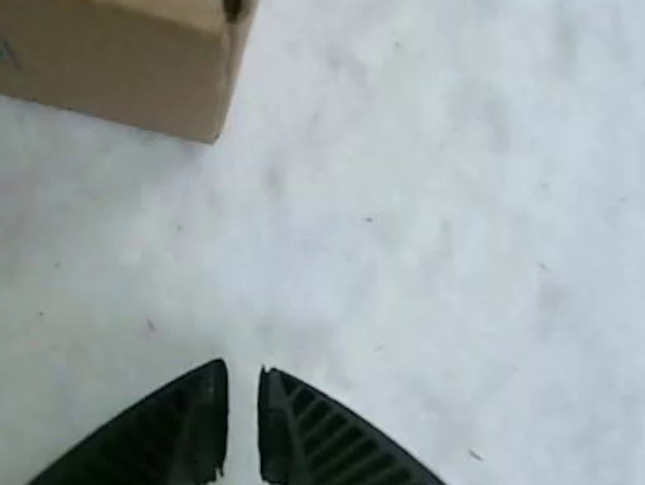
**Give me the range from the camera to the surface at column 81, row 132.**
0.194 m.

**Give me the range from the camera to the surface at column 518, row 315.**
0.208 m.

**Give me the range from the camera to the surface at column 60, row 185.**
0.191 m.

**Give me the range from the camera to the surface at column 507, row 370.**
0.205 m.

